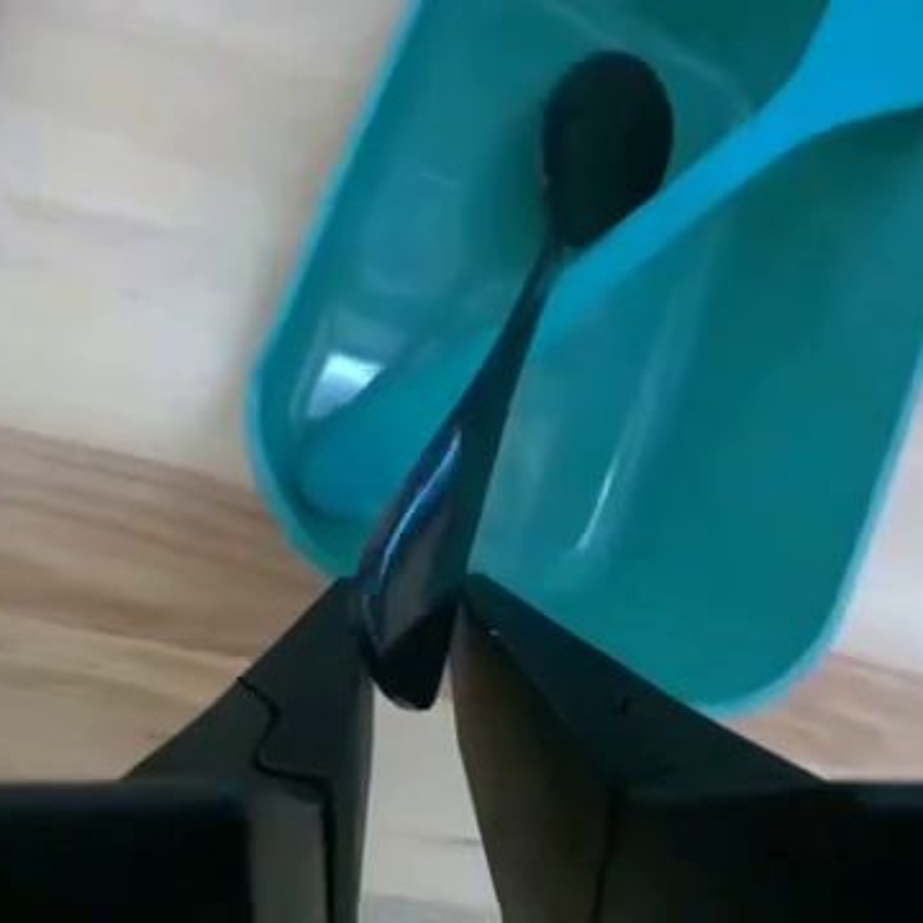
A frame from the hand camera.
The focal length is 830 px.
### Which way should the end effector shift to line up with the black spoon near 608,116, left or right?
right

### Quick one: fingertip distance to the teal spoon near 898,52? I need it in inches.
5.3

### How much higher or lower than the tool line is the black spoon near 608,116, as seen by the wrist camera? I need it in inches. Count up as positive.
+2.6

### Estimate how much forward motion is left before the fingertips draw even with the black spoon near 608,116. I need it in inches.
3.9

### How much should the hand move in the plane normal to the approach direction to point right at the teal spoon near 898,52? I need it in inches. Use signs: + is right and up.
(+3.5, +3.0)

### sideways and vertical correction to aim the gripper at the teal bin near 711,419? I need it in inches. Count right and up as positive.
(+2.7, +0.2)

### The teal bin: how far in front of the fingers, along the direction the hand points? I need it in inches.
2.8

